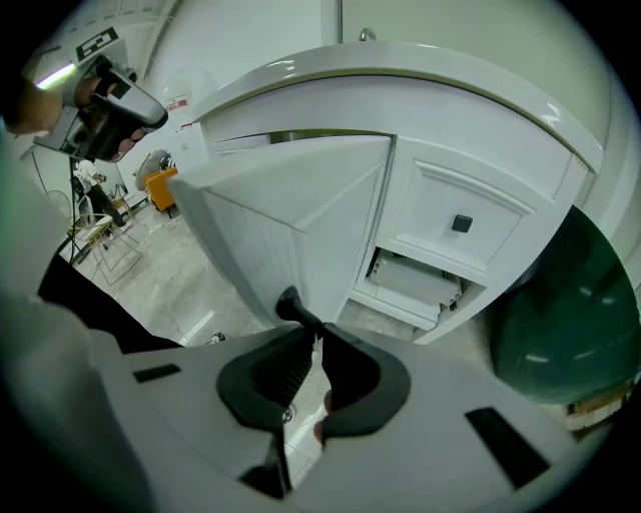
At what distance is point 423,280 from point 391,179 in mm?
278

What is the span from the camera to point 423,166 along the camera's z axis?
7.26 inches

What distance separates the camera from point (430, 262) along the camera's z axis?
0.27m

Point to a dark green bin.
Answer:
[571,321]

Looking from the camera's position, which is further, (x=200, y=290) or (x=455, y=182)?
(x=200, y=290)

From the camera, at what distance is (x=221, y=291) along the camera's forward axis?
733 mm

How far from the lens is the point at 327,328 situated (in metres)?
0.10

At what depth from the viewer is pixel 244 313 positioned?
2.140ft

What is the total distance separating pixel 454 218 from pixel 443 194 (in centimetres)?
4.8

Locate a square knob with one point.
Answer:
(461,222)

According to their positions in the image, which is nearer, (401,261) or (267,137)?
(267,137)

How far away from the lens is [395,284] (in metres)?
0.41

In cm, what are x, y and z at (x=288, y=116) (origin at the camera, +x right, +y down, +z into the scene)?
(-6.3, -26.8, 24.0)

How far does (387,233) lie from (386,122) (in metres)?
0.20

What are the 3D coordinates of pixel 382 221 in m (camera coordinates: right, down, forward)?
(0.121, -0.058, 0.284)

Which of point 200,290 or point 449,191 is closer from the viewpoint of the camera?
point 449,191

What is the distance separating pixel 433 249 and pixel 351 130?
26.6 centimetres

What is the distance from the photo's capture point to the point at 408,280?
0.38 meters

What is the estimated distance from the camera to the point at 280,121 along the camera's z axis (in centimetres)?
25.5
